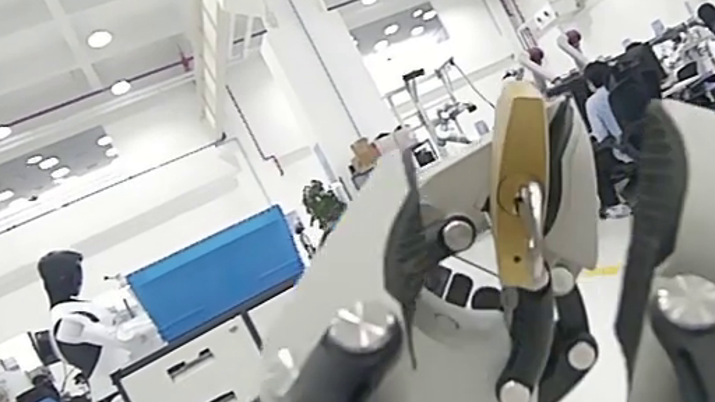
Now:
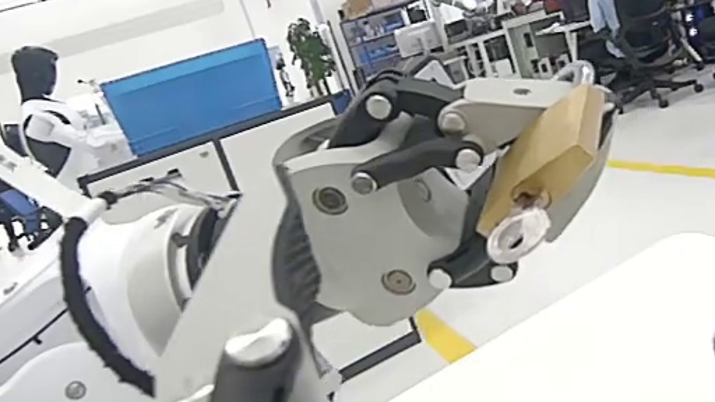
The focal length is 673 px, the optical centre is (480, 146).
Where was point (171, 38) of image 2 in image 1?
[190, 218]
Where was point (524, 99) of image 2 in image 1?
moved
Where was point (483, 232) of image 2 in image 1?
moved
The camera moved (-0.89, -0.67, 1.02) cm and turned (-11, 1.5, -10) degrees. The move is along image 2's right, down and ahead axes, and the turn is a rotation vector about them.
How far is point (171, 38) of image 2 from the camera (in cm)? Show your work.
Same point in image 1: (190, 218)
Lens distortion: small
Corrected for the turn = (190, 218) rotated by (11, -1.5, 10) degrees = (170, 35)
Disparity in y = 35 − 38 = -3 px, too small to triangulate
Estimated depth ≈ 691.5 cm
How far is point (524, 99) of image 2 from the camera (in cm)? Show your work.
Same point in image 1: it moved, so can't triangulate
Estimated depth ≈ 26.5 cm
